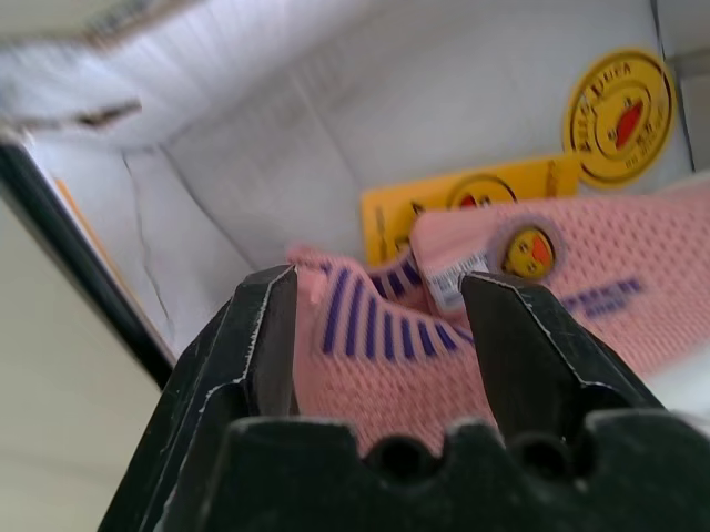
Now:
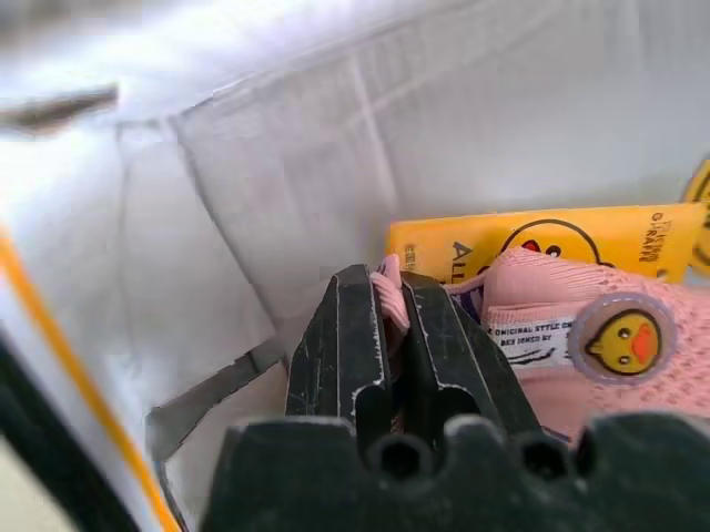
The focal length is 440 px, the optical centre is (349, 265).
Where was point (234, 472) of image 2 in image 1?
on the gripper
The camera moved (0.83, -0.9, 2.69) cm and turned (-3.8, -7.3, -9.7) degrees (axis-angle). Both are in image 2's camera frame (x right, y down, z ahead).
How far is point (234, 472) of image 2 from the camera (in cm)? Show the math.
Same point in image 1: it moves with the camera, so can't triangulate
Depth ≈ 5.2 cm
